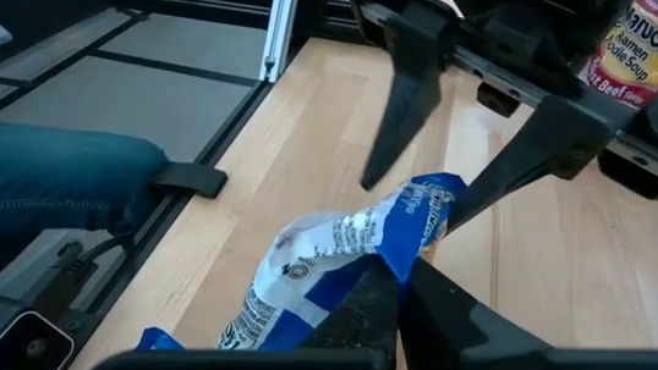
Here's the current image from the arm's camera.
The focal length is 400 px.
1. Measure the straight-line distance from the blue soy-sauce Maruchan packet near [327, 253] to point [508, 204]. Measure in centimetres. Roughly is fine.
24
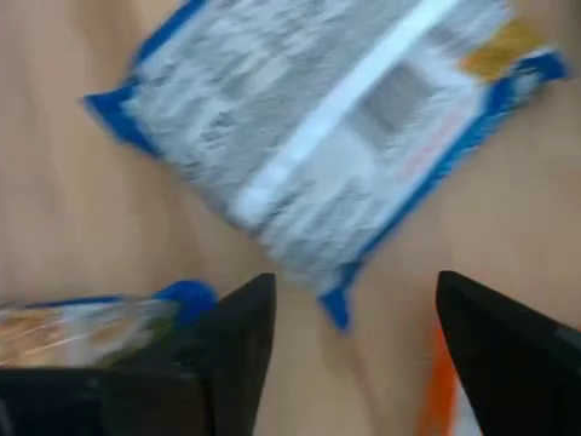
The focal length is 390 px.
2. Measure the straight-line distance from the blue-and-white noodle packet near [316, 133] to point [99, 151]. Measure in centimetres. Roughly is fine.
9
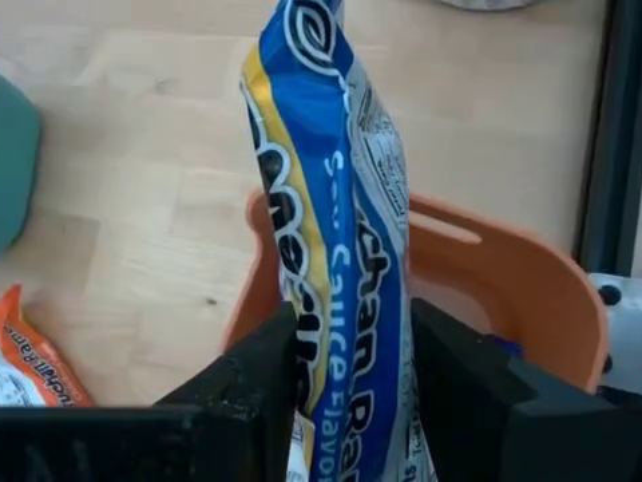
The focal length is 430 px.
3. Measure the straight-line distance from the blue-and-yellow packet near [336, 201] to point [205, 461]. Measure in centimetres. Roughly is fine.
5
